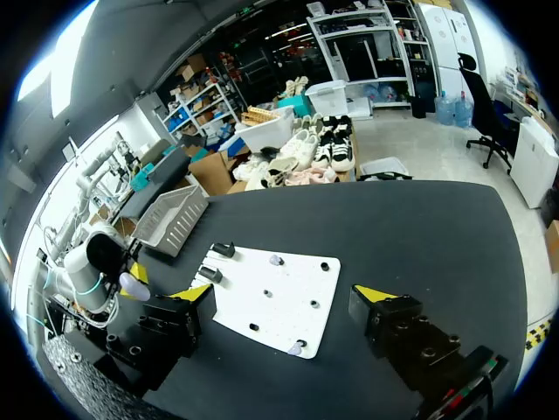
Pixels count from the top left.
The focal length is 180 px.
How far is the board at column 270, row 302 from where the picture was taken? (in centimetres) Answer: approx. 27.1 cm
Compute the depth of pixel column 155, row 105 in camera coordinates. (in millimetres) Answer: approx. 3439 mm
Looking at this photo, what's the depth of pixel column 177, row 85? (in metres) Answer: approx. 2.889 m
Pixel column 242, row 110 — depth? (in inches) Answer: approx. 122.1 in
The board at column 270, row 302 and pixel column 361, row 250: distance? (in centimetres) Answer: approx. 16.7 cm
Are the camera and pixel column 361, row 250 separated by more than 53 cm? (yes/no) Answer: no
